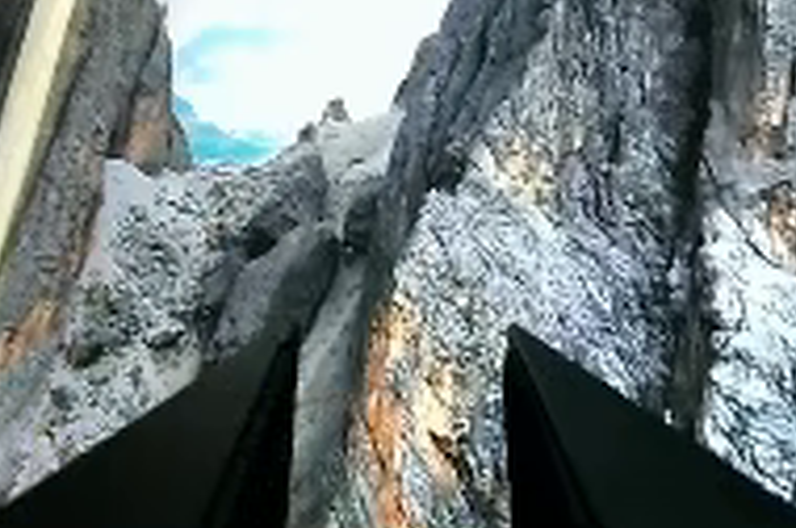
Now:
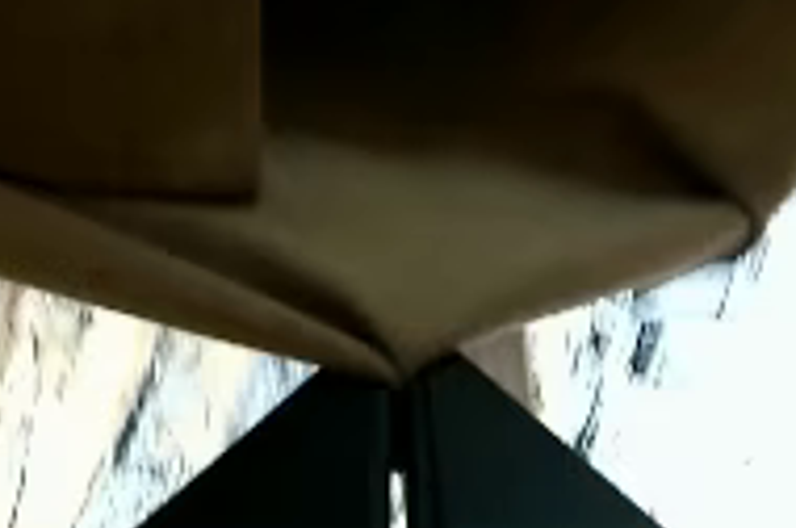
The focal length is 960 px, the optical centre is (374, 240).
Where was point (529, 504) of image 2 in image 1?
on the gripper
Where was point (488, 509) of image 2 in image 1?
on the gripper
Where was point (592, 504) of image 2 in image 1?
on the gripper
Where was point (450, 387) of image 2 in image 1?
on the gripper
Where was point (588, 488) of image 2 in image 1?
on the gripper
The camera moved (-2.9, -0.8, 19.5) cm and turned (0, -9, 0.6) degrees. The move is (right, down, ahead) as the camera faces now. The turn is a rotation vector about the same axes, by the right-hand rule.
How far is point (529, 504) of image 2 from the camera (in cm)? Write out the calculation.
Same point in image 1: it moves with the camera, so can't triangulate
Estimated depth ≈ 10.4 cm
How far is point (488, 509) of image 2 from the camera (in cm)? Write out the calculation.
Same point in image 1: it moves with the camera, so can't triangulate
Estimated depth ≈ 10.3 cm
